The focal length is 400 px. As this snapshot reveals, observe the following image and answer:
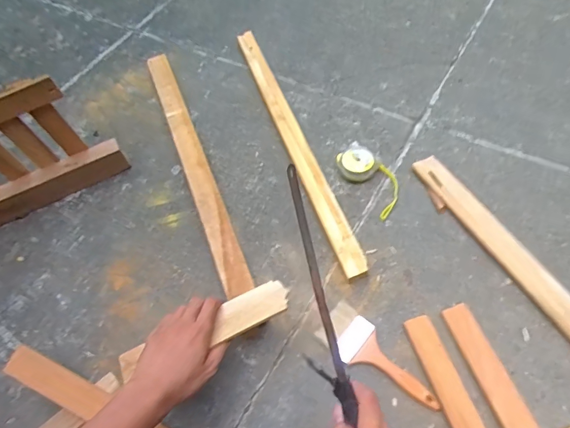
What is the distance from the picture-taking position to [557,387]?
524 millimetres

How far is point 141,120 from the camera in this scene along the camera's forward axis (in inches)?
37.12

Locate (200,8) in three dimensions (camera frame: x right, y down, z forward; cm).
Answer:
(-25.7, -62.6, 125.0)

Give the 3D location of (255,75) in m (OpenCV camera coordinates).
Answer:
(-0.069, -0.329, 0.966)

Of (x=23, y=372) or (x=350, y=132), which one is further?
(x=350, y=132)

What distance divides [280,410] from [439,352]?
23.8cm

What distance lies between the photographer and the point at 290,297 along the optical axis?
636mm

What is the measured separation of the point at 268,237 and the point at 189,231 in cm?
14.7

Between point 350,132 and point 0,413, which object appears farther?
point 350,132

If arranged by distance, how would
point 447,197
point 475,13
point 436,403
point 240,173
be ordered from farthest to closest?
point 475,13 > point 240,173 > point 447,197 > point 436,403

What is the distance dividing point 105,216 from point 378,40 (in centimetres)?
76.5

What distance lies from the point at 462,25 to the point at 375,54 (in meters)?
0.243

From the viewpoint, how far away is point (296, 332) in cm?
61.0

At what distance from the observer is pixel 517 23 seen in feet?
3.226

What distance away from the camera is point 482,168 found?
73.9cm

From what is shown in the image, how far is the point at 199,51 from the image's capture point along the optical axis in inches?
43.19

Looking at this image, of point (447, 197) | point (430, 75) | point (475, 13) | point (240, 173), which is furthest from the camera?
point (475, 13)

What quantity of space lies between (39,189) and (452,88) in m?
0.878

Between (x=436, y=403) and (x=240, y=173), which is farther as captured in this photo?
(x=240, y=173)

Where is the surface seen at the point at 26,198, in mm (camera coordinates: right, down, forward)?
(-504, -29, 803)

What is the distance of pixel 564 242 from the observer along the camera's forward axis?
0.634 meters

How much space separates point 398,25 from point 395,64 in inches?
6.77

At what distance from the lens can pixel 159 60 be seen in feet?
3.490
